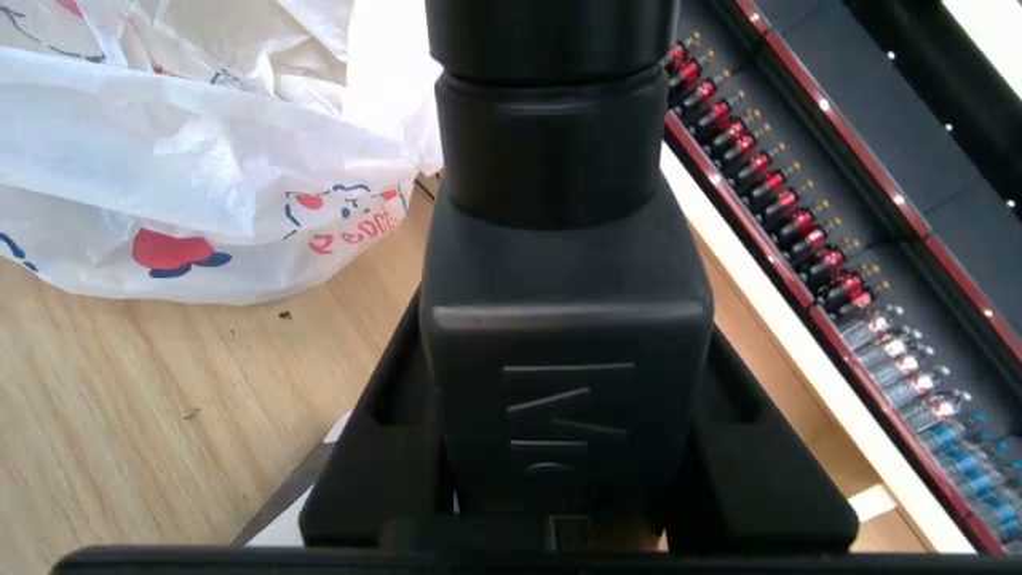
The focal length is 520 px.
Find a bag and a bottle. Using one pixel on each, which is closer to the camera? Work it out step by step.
Bag: at (221, 134), depth ≈ 16.1 cm
Bottle: at (938, 408), depth ≈ 149.1 cm
Compare the depths: 16.1 < 149.1
Closer: bag
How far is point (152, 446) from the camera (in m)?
0.148
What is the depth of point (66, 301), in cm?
15.2
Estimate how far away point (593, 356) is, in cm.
6.2
